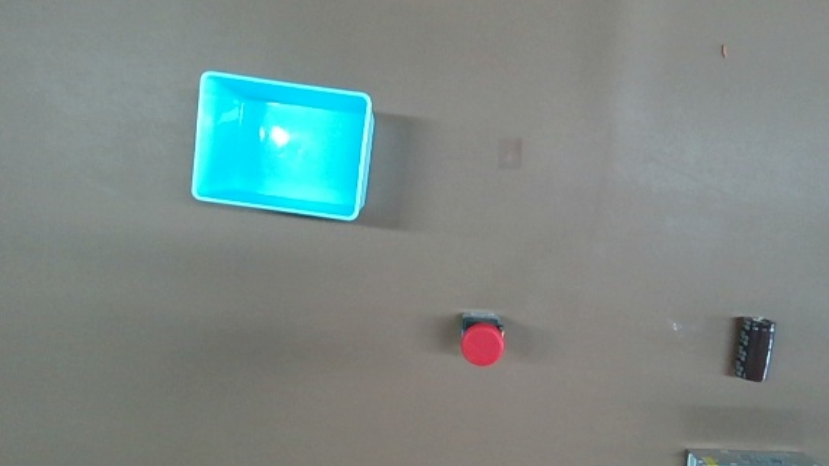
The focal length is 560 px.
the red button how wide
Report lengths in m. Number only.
0.039
